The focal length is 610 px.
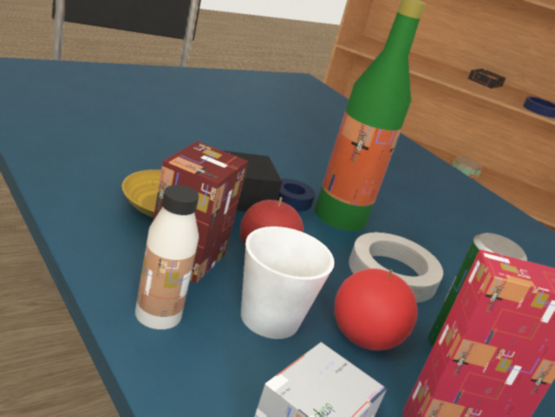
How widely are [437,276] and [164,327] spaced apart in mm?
340

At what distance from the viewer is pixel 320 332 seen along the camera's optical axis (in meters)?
0.626

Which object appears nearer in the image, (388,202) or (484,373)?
(484,373)

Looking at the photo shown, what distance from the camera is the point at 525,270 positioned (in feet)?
1.509

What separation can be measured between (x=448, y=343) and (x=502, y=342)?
1.64 inches

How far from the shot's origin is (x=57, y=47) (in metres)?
1.786

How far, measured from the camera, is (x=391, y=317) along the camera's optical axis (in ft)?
1.897

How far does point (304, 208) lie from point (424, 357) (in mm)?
288

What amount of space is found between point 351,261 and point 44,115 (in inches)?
20.02

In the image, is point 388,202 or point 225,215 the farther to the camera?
point 388,202

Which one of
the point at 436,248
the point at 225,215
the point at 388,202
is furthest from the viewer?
the point at 388,202

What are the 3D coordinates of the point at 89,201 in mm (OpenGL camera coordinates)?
(-226, 8, -734)

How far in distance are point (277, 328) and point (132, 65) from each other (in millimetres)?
787

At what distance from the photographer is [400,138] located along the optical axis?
122.1 cm

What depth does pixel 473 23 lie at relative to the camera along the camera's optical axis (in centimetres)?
181.9

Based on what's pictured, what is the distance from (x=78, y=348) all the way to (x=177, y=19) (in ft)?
3.297

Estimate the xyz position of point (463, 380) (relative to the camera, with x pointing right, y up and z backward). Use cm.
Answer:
(14.8, -13.7, -48.6)

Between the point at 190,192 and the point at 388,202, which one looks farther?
the point at 388,202

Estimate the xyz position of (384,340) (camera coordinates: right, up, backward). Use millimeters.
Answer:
(103, -126, -585)

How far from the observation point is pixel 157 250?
1.747 feet

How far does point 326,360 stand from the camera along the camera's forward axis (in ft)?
1.536

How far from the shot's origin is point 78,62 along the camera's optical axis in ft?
3.755

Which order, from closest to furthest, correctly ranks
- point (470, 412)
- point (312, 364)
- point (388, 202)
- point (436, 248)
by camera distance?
point (312, 364) → point (470, 412) → point (436, 248) → point (388, 202)
